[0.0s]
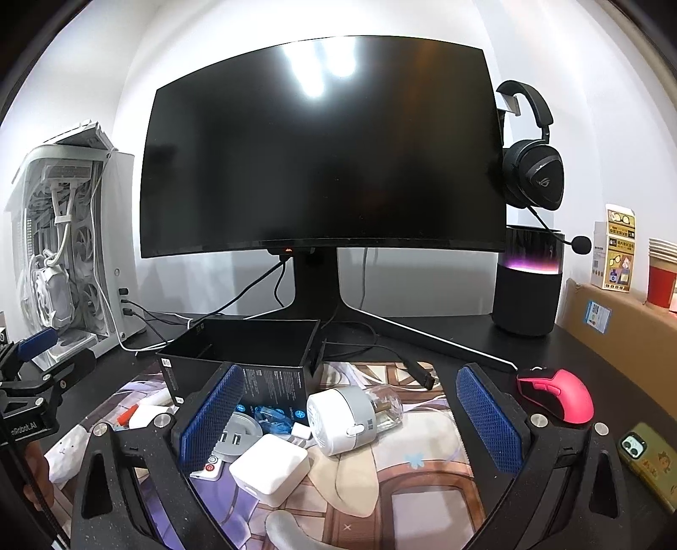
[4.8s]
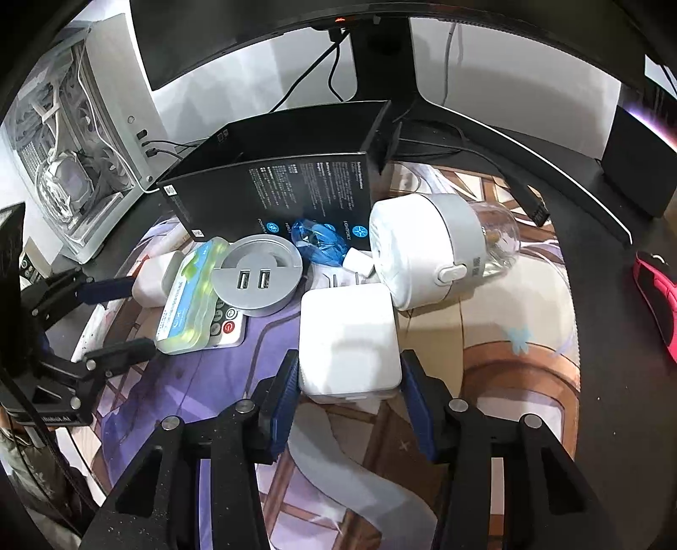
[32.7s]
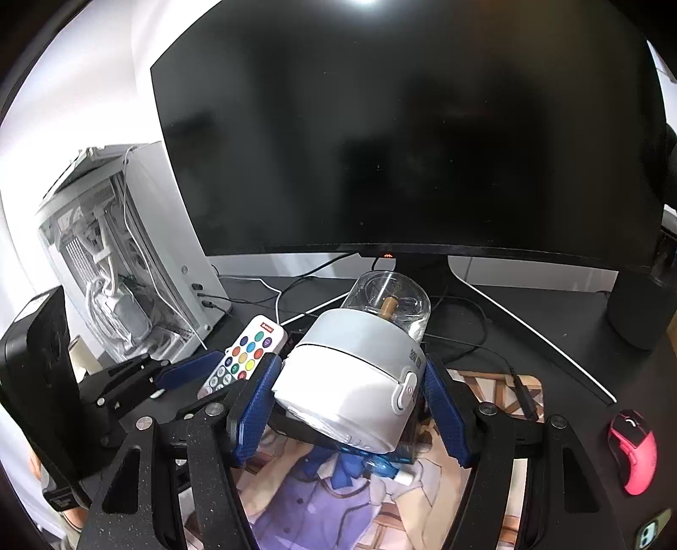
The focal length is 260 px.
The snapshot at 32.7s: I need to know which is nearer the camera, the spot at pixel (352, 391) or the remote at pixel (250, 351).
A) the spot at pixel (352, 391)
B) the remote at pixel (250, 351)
A

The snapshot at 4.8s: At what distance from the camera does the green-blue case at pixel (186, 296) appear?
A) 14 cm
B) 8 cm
A

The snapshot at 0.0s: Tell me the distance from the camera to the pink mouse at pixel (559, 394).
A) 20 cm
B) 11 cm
A

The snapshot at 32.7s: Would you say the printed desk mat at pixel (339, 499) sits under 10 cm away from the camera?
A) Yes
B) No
B

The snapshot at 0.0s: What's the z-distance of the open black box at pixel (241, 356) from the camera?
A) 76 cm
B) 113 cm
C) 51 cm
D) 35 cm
D

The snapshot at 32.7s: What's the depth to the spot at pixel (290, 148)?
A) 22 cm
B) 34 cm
A

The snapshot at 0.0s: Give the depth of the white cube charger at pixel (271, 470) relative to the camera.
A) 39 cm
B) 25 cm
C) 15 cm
C

